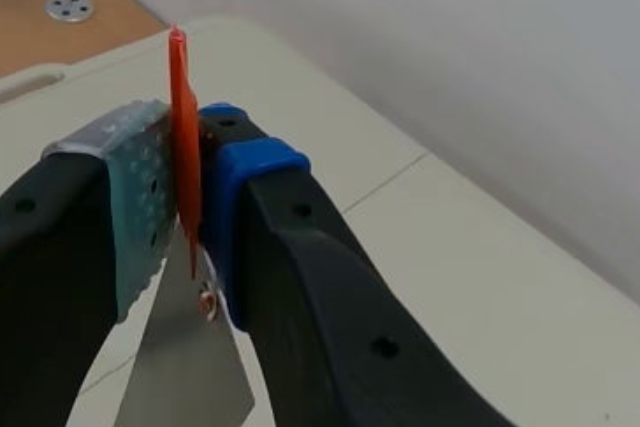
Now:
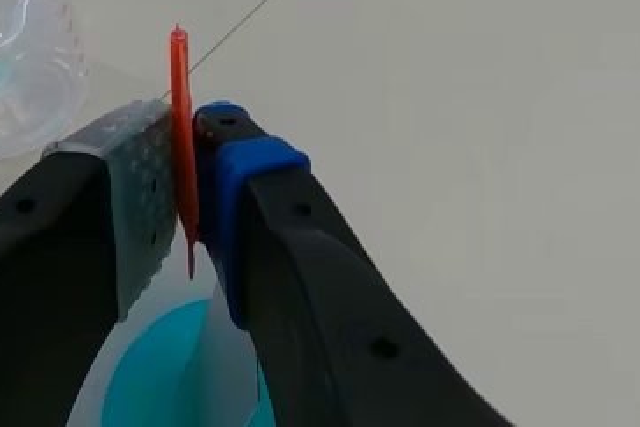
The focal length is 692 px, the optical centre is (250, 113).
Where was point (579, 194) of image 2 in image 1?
out of view
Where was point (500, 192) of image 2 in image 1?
out of view
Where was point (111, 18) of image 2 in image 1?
hidden
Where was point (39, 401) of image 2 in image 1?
on the gripper
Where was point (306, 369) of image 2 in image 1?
on the gripper
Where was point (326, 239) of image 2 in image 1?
on the gripper
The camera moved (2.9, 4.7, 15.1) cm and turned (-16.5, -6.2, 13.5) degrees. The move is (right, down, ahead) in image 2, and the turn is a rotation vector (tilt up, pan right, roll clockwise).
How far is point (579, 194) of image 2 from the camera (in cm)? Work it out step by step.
Same point in image 1: out of view, so can't triangulate
Estimated depth ≈ 27.8 cm
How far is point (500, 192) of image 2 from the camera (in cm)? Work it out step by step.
Same point in image 1: out of view, so can't triangulate
Estimated depth ≈ 28.2 cm
